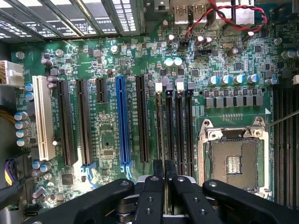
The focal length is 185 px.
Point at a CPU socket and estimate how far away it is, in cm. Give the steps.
Pixel: (232, 161)
Edges: (198, 160), (268, 157)
Size in the image = sqrt((268 - 198)^2 + (160 - 157)^2) = 70 px
Actual size: about 7.7 cm
Depth = focal length * actual size / size in the image = 185 * 7.7 / 70 = 20.4 cm
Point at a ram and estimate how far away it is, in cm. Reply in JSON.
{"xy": [160, 128], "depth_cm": 19.6}
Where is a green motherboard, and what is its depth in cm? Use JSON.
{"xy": [105, 135], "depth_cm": 20.0}
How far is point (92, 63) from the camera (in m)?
0.195
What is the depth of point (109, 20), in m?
0.158
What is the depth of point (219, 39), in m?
0.192
